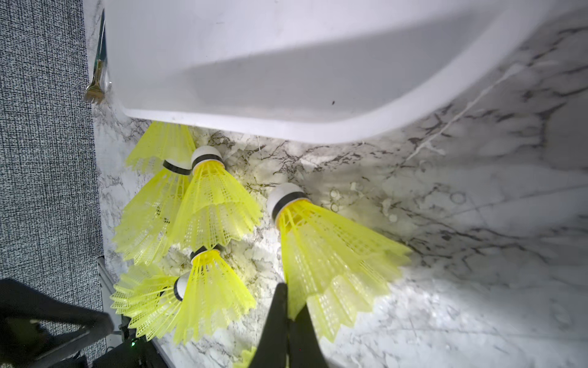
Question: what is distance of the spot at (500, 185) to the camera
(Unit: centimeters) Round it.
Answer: About 8 cm

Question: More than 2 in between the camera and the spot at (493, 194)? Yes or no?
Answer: Yes

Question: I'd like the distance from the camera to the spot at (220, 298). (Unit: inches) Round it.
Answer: About 7 in

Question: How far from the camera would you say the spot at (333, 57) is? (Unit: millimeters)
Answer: About 117 mm

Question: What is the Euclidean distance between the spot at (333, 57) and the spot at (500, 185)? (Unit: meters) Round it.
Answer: About 0.10 m

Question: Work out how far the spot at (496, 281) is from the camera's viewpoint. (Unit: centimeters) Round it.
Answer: About 9 cm

